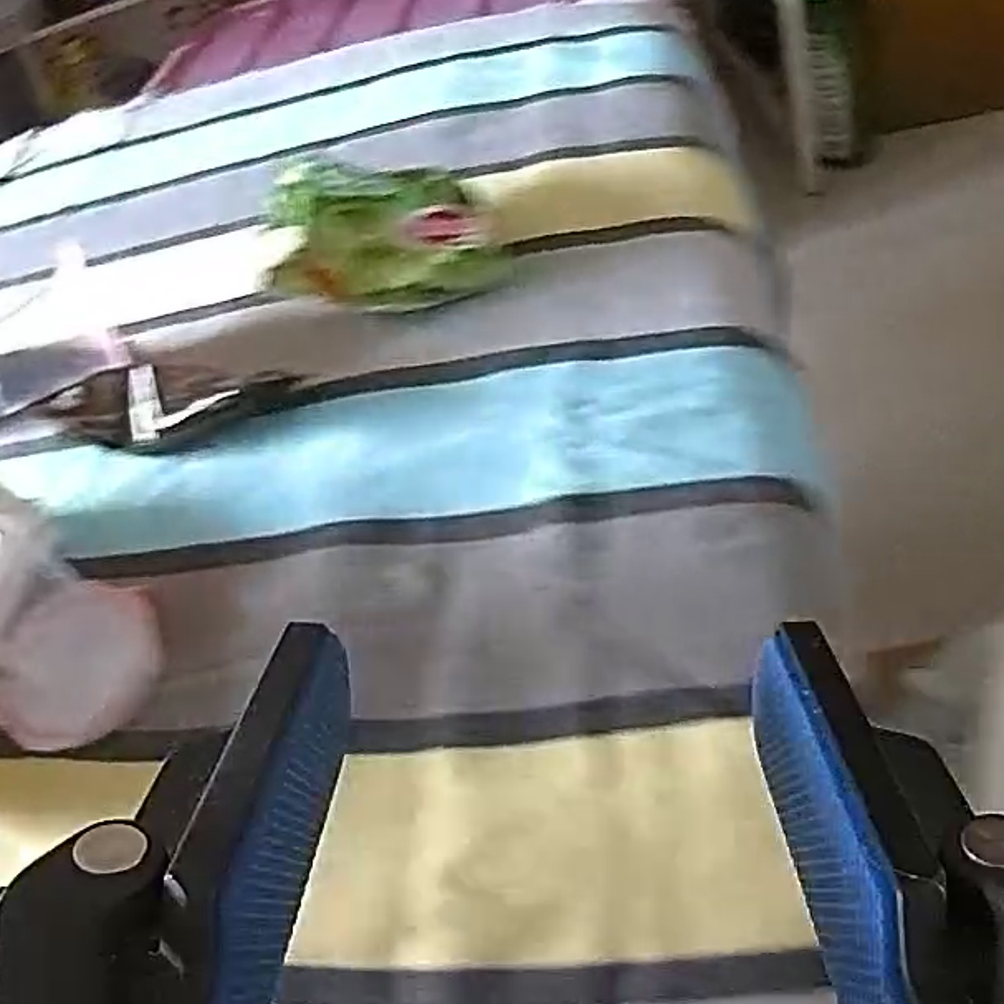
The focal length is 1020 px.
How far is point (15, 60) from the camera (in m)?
1.23
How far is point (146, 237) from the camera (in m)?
0.36
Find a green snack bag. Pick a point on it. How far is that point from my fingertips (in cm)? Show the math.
Where the fingertips would meet: at (550, 679), depth: about 12.9 cm
Green snack bag: at (379, 237), depth: about 27.3 cm
Forward = object depth - fingertip depth = 27.3 - 12.9 = 14.4 cm
Right of the fingertips: about -4.5 cm
Down from the fingertips: about -8.0 cm
Total distance = sqrt(forward^2 + right^2 + down^2) = sqrt(14.4^2 + (-4.5)^2 + (-8.0)^2) = 17.1 cm
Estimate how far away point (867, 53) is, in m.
1.17
